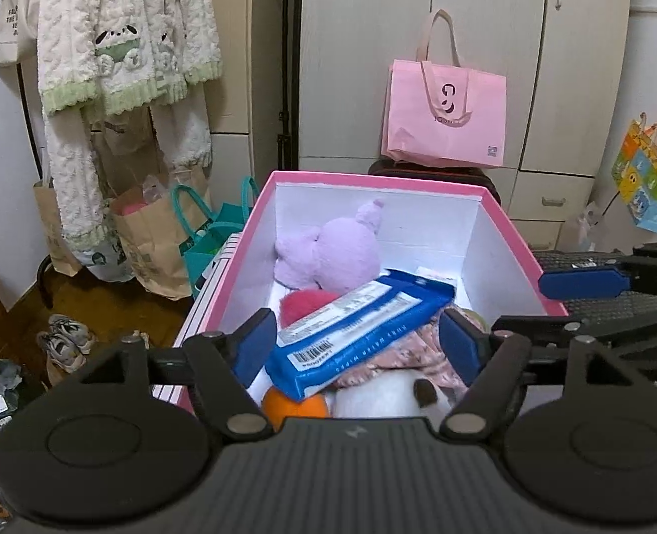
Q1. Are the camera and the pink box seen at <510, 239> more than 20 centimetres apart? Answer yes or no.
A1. yes

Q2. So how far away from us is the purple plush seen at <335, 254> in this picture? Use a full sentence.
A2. Seen from the camera, the purple plush seen at <335, 254> lies at a depth of 33.4 centimetres.

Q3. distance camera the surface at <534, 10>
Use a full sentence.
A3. The camera is separated from the surface at <534, 10> by 75.2 centimetres.

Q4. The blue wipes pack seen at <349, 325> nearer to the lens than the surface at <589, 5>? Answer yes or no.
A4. yes

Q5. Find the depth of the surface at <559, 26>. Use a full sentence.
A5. The distance between the camera and the surface at <559, 26> comes out to 76.8 centimetres.

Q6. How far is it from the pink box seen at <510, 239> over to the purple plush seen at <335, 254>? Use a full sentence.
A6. The distance from the pink box seen at <510, 239> to the purple plush seen at <335, 254> is 15.1 centimetres.

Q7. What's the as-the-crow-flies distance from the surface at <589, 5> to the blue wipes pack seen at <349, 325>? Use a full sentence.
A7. The distance from the surface at <589, 5> to the blue wipes pack seen at <349, 325> is 120.9 centimetres.

